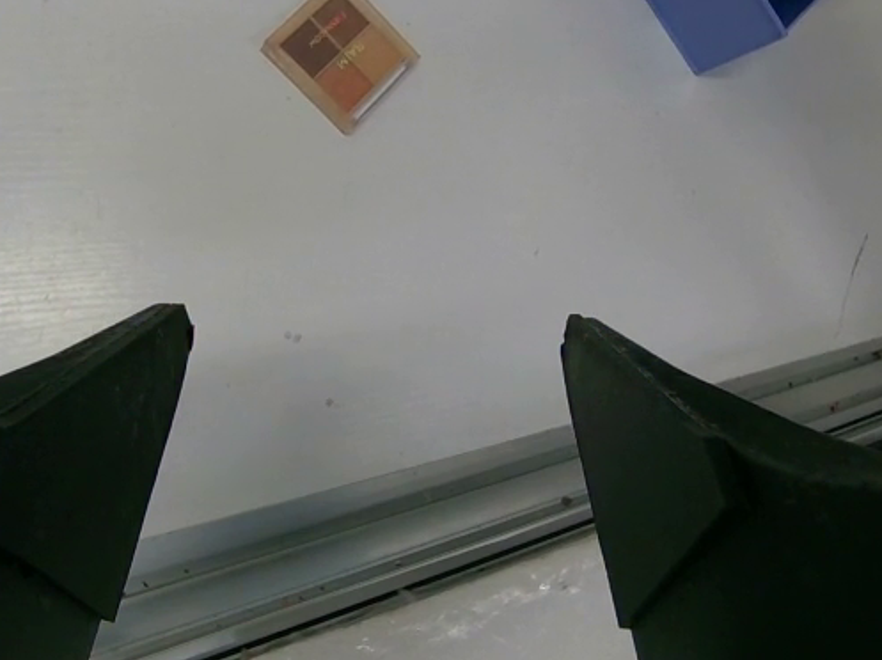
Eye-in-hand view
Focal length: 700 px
**Question:** Does the width of the palette @ (338, 50) exceed 0.03 m? (yes/no)
**Answer:** yes

**Question:** Give the 3D distance separating the palette @ (338, 50) and the purple drawer @ (724, 2). A rough figure will do. Answer in a sentence.
**Answer:** The straight-line distance between the palette @ (338, 50) and the purple drawer @ (724, 2) is 0.27 m.

**Question:** How far back from the lens is the purple drawer @ (724, 2)? A rough figure will do. Answer in a sentence.
**Answer:** The camera's distance to the purple drawer @ (724, 2) comes out to 0.46 m.

